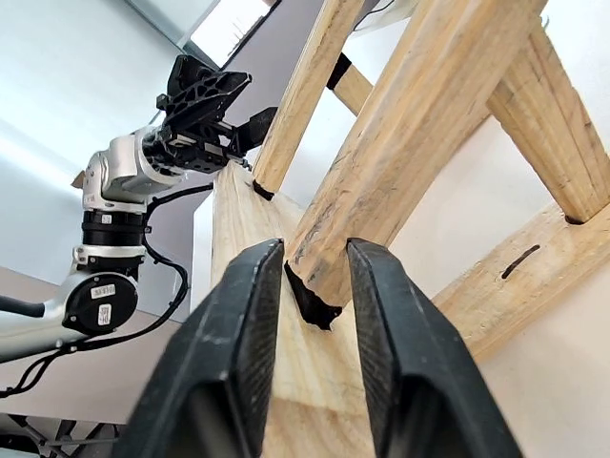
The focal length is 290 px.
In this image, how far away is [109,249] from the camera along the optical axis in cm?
34.2

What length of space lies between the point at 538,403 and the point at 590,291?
0.065m

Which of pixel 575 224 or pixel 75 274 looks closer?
pixel 575 224

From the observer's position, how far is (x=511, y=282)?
17.5 centimetres

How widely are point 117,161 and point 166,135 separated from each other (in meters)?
0.072

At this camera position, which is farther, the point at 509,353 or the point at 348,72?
the point at 348,72

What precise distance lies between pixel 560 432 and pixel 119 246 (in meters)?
0.417

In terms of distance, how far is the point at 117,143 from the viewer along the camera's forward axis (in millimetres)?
328

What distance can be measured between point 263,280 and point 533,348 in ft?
0.540

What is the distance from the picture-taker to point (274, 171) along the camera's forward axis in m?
0.248

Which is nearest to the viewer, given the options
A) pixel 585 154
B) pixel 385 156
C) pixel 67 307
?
pixel 385 156

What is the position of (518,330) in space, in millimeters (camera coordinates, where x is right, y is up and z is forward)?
(118, -54, 167)

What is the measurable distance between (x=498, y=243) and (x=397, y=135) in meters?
0.144

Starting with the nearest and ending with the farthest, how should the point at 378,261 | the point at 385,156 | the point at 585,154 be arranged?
the point at 378,261
the point at 385,156
the point at 585,154

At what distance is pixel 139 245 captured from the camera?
365 millimetres

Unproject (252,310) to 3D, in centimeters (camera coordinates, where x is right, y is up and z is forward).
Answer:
(-1.3, -1.6, 6.3)

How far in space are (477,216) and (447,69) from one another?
6.07 inches

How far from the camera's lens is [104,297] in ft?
1.091

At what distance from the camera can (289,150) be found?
0.247m

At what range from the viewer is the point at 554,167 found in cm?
14.6

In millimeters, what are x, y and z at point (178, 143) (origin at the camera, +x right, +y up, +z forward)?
(-143, 99, 310)

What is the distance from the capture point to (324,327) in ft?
0.407

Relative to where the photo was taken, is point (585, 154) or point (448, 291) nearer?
point (585, 154)
